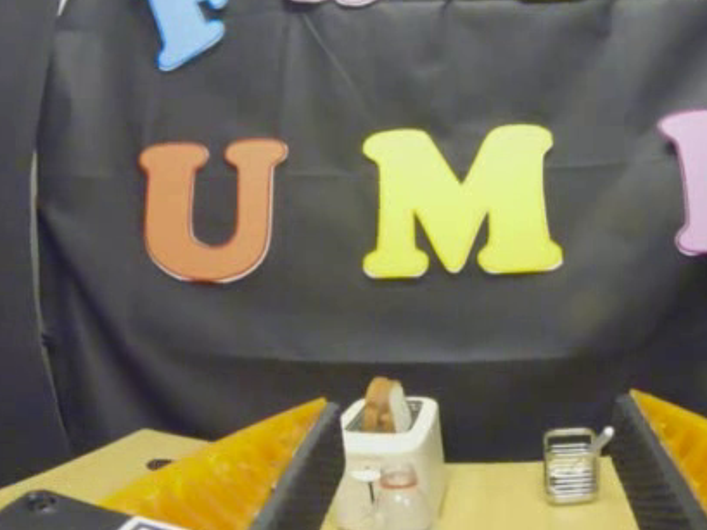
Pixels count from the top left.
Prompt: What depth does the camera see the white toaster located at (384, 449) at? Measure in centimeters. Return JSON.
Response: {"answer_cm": 62.6}

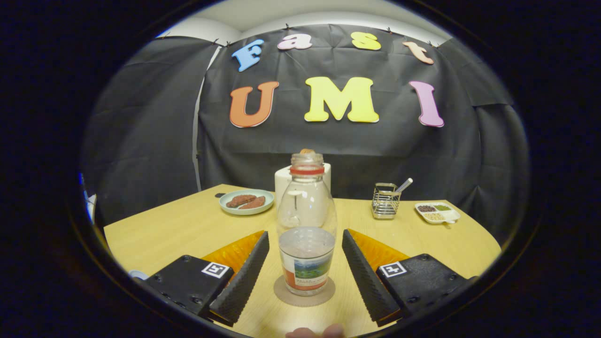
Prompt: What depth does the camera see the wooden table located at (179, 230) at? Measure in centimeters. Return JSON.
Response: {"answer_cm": 33.7}

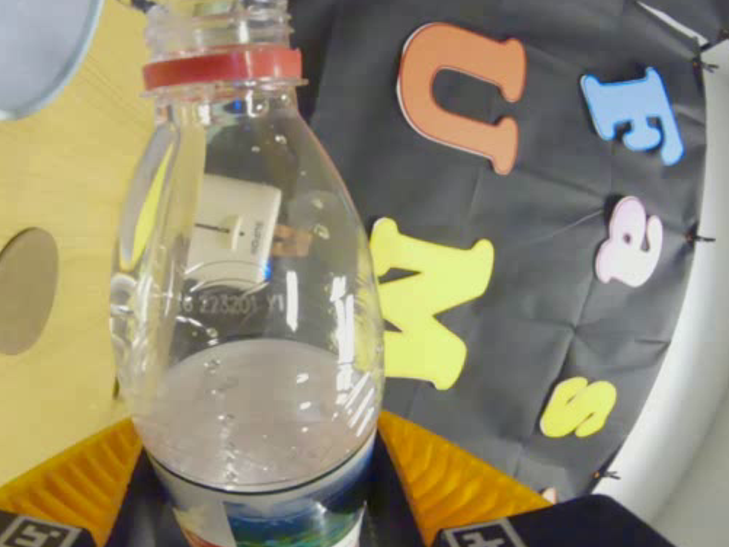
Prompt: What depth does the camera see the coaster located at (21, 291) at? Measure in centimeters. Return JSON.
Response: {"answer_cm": 30.9}

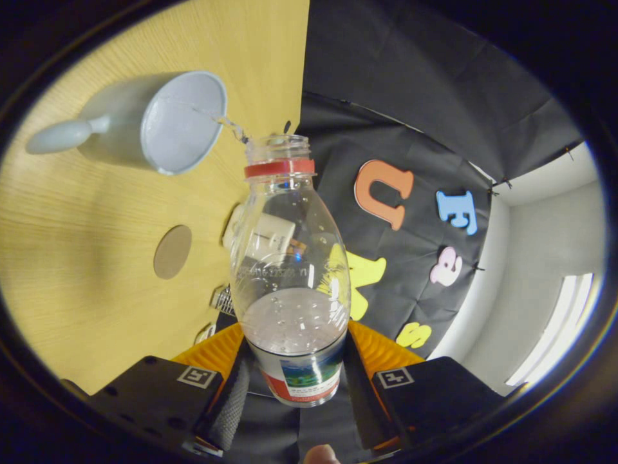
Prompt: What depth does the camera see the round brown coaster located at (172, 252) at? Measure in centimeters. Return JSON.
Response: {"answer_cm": 33.6}

